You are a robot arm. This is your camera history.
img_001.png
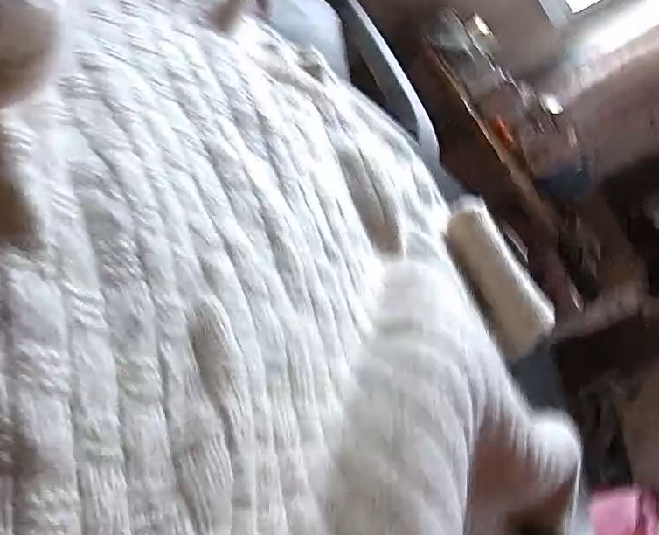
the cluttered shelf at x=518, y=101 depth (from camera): 1.4 m
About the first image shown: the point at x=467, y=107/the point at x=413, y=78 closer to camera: the point at x=467, y=107
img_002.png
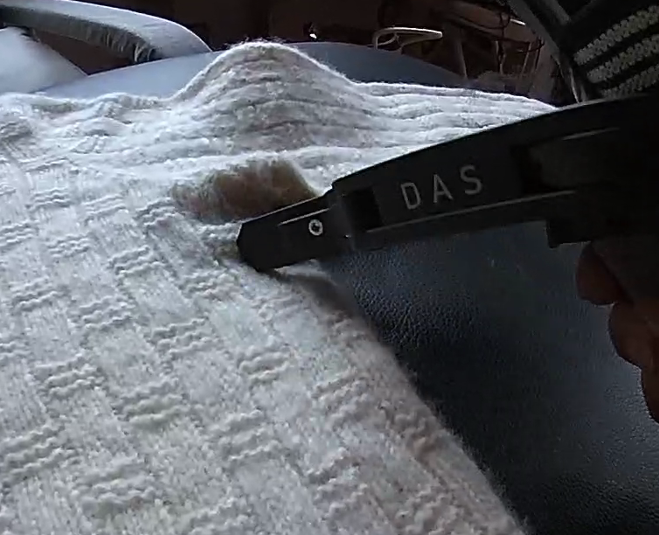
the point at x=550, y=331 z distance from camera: 0.2 m
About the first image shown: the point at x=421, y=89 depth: 1.4 m
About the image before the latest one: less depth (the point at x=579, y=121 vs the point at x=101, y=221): the point at x=101, y=221
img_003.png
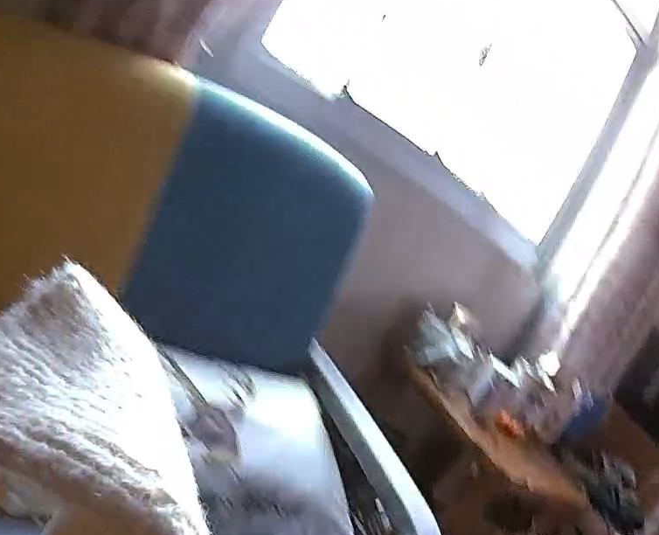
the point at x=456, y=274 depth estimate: 1.5 m
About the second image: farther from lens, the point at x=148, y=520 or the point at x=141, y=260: the point at x=141, y=260
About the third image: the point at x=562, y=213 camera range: 1.6 m
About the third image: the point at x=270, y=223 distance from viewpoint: 0.9 m
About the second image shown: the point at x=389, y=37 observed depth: 1.1 m
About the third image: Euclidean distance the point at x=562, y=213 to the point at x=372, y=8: 0.9 m
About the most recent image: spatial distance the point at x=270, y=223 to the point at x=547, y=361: 1.0 m
